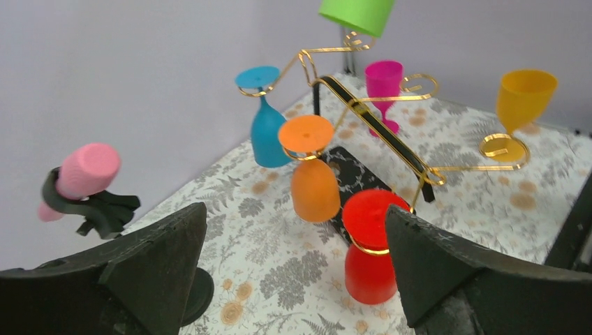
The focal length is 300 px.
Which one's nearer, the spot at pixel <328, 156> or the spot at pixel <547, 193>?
the spot at pixel <547, 193>

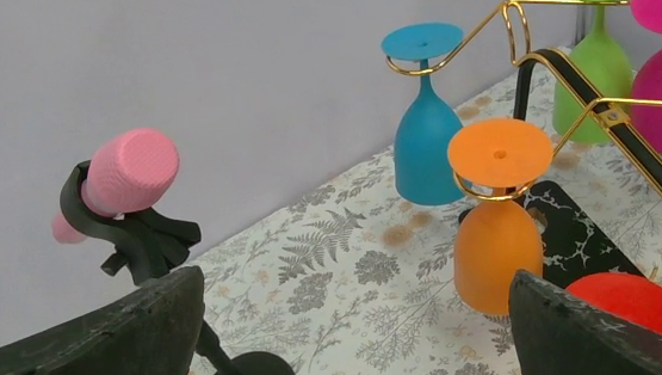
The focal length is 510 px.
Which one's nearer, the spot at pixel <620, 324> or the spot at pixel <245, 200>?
the spot at pixel <620, 324>

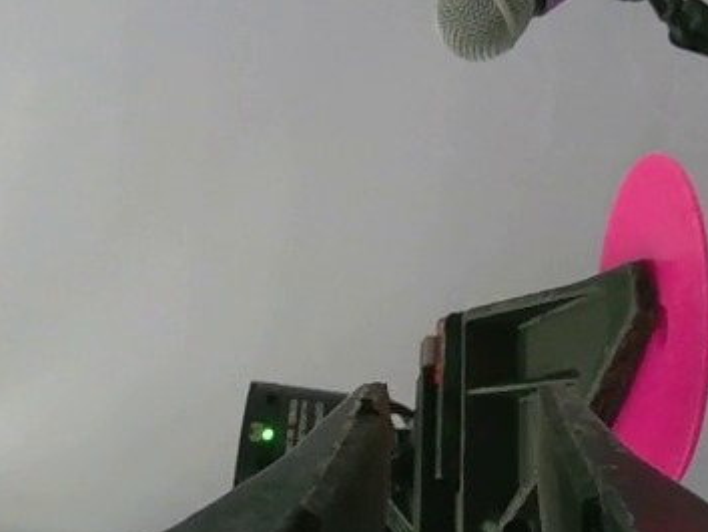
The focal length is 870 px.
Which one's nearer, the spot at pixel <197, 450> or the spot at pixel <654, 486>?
the spot at pixel <654, 486>

